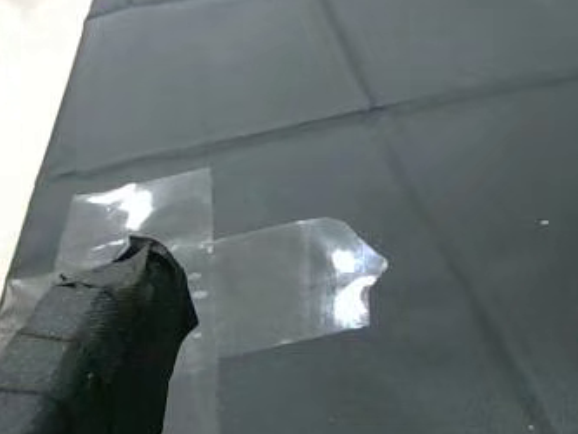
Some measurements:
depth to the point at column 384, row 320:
0.224 m
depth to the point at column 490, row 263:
0.236 m
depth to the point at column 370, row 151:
0.304 m
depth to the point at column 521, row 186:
0.267 m
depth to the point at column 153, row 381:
0.092 m
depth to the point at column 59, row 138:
0.361 m
